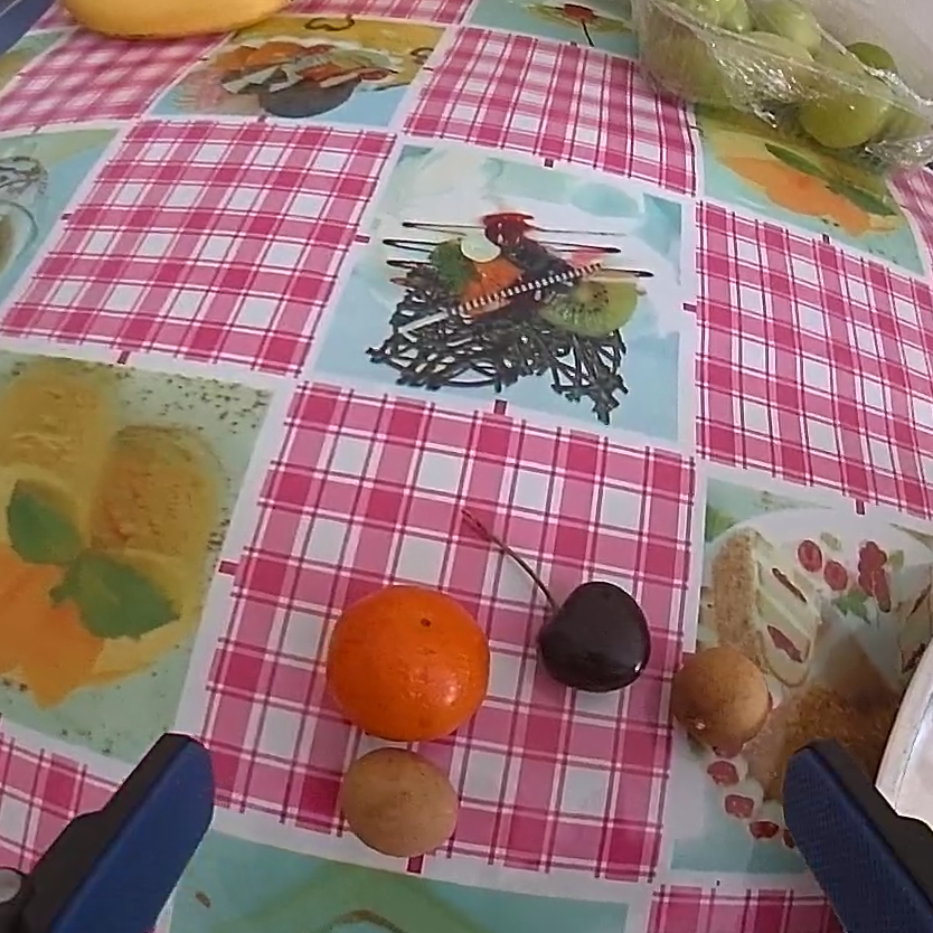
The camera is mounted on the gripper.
For grasp planning, which is the physically smaller object: the mandarin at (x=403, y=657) or the dark cherry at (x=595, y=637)?
[A] the mandarin [B] the dark cherry

B

where is the mandarin at (x=403, y=657) relative to the dark cherry at (x=595, y=637) in camera left/right, up/down, forward/back terms?
[A] right 1.7 in, then down 0.1 in, then back 0.7 in [B] left 1.7 in, then down 0.1 in, then back 0.7 in

B

